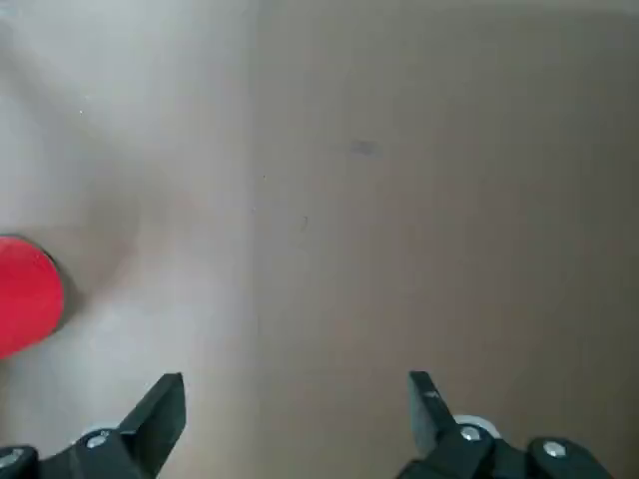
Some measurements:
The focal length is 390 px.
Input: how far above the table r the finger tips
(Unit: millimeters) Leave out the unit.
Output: 472
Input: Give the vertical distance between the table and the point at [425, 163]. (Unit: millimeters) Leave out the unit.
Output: 0
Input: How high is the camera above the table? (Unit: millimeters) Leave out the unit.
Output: 622
